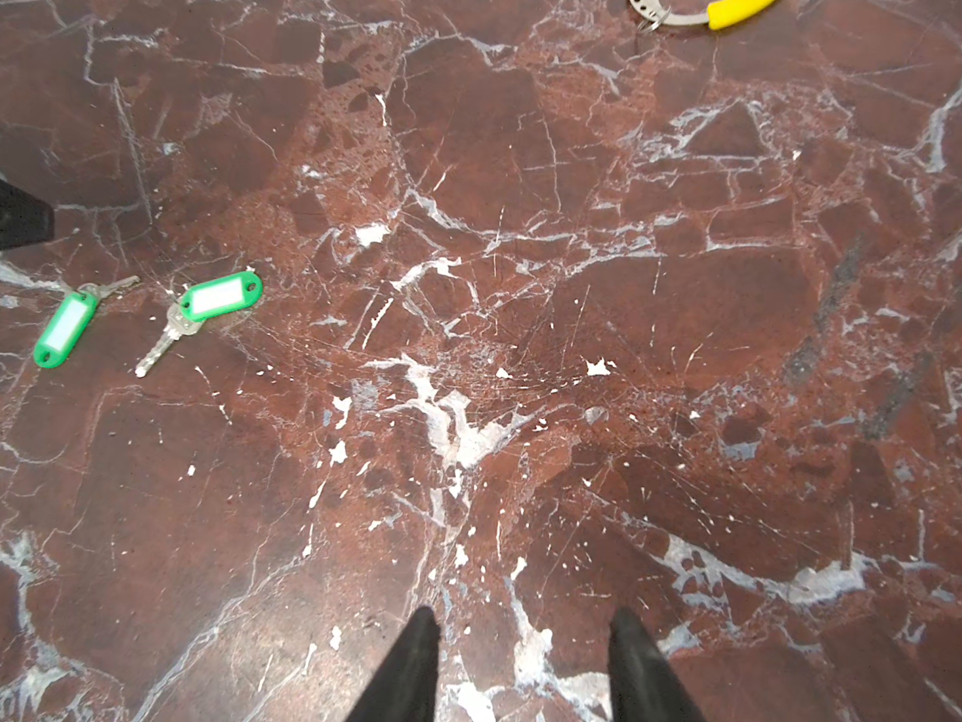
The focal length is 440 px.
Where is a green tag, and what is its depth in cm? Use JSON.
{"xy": [229, 294], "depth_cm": 26.5}
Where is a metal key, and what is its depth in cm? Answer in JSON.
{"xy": [181, 327], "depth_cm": 26.7}
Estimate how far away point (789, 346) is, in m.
0.225
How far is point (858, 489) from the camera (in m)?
0.203
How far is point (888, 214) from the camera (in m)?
0.238
